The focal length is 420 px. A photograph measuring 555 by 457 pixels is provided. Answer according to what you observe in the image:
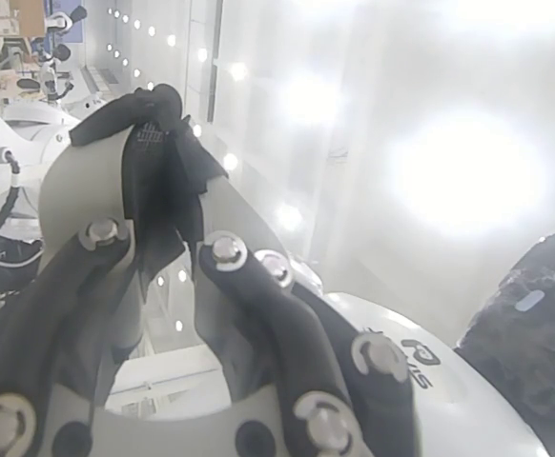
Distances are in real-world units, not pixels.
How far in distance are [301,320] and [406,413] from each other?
0.066ft

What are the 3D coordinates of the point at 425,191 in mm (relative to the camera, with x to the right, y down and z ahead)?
(1324, -427, 4534)

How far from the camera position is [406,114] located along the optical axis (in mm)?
4472

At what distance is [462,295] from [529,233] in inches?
31.41

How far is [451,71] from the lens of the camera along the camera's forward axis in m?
4.15

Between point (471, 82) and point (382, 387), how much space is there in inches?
177.85

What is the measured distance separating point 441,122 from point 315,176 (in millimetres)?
1549

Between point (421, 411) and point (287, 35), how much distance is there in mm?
5442

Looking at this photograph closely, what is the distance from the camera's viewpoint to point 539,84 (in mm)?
3784

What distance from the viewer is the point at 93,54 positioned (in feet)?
18.47

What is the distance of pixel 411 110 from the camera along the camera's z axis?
4.44m

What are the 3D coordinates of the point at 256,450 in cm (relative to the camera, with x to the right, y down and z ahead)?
(-0.5, 3.1, 7.1)

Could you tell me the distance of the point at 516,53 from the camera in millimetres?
3820

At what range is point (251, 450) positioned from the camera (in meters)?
0.07

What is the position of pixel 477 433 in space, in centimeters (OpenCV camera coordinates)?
(15.4, 16.1, 45.5)

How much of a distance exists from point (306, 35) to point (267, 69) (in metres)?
0.72

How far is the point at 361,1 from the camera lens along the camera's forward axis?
4.51 metres

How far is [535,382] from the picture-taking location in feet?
1.95
